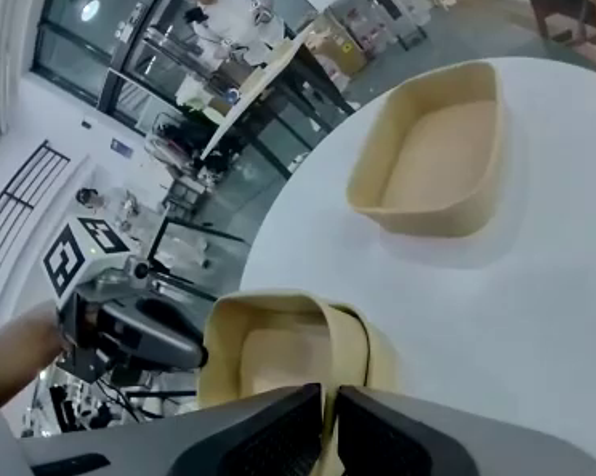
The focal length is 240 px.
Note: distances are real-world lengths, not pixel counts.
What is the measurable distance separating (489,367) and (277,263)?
259mm

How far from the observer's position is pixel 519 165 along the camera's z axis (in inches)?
5.62

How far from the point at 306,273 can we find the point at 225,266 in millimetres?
2148

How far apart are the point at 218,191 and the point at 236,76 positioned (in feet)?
5.687

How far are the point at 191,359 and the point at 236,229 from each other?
238.2 centimetres

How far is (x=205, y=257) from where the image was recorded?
2.817 metres

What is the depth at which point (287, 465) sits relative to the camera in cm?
6.7

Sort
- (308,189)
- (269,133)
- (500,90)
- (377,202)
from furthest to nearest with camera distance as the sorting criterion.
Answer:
(269,133) > (308,189) > (377,202) > (500,90)

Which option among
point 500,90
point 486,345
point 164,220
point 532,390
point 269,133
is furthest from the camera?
point 269,133

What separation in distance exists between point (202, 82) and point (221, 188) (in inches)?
63.14

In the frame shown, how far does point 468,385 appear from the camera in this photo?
10.8cm

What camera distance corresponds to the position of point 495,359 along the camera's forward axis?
10.3cm

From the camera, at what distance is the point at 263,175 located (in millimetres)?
2635

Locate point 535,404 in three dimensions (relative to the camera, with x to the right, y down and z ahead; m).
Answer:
(0.125, 0.086, 0.074)

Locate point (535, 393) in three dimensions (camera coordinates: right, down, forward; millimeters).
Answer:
(126, 81, 77)

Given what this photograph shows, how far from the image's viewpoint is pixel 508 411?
83 mm

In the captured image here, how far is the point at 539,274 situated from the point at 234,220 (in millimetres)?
2707

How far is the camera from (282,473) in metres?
0.064

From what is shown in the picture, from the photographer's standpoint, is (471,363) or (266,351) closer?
(471,363)

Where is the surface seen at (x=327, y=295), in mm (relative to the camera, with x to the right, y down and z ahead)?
(28, 56, 229)

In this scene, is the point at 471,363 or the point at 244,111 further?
the point at 244,111

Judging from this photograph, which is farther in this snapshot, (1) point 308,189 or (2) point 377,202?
(1) point 308,189

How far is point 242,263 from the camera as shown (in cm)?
202.1
